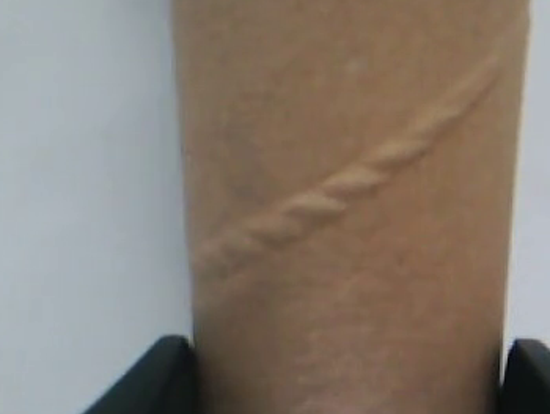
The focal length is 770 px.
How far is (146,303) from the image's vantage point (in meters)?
0.154

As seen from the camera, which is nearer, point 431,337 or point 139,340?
point 431,337

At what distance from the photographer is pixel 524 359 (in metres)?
0.107

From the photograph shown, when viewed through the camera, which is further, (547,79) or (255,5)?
(547,79)

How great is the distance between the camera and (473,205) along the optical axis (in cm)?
9.5

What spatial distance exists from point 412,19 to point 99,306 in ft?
0.305

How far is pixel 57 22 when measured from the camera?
13.7 cm

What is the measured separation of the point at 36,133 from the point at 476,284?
83 mm

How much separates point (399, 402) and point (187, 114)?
0.149 feet

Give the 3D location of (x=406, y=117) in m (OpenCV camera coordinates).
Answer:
(0.015, -0.010, 0.087)

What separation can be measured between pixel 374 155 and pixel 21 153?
0.258 ft

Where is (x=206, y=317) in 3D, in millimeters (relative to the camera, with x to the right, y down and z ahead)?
(-9, 15, 105)

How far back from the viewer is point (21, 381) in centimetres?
15.6

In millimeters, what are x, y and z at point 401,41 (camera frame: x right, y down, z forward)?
(14, -18, 85)

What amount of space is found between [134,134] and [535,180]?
0.261ft

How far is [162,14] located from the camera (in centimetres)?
13.8

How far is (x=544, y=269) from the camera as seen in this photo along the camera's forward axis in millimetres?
161

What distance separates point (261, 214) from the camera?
0.093 metres

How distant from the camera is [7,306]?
5.96 inches

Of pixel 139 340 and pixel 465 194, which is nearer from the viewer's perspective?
pixel 465 194

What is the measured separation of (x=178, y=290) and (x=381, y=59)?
0.082 metres
